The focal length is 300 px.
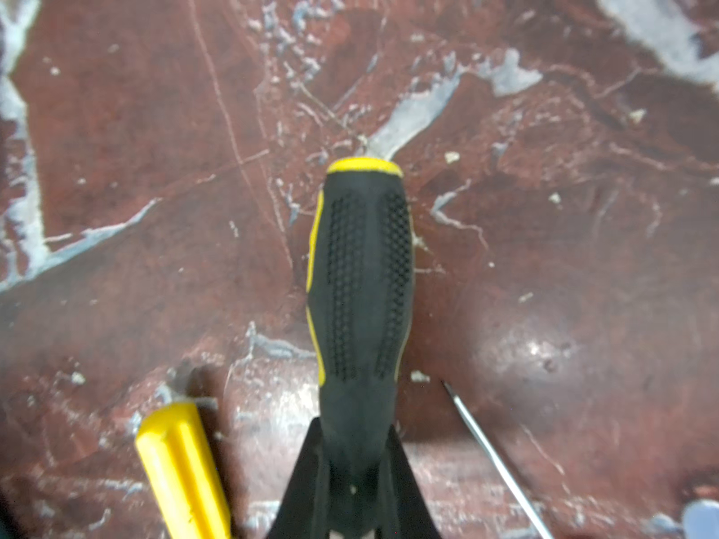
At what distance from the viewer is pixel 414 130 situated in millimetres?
78

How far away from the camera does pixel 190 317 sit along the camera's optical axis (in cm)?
10.0

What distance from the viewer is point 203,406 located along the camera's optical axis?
108 mm

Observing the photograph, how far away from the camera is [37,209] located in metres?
0.098

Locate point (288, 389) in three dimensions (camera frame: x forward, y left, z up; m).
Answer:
(0.101, 0.024, -0.037)

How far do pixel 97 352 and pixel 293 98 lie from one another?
0.352 ft

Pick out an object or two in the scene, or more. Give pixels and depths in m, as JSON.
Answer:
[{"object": "black-and-yellow screwdriver", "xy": [362, 280], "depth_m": 0.064}]

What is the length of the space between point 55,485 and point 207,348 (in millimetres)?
100

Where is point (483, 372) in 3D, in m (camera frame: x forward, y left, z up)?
(0.091, -0.037, -0.028)

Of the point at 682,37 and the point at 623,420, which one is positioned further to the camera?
the point at 623,420

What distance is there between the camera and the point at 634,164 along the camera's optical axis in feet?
0.241

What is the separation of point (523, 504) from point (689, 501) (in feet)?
0.155

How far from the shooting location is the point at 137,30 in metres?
0.081

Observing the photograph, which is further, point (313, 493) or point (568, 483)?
point (568, 483)

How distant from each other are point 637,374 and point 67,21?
0.603 feet

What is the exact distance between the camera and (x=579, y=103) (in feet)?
0.236

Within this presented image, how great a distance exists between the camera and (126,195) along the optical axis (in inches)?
3.65
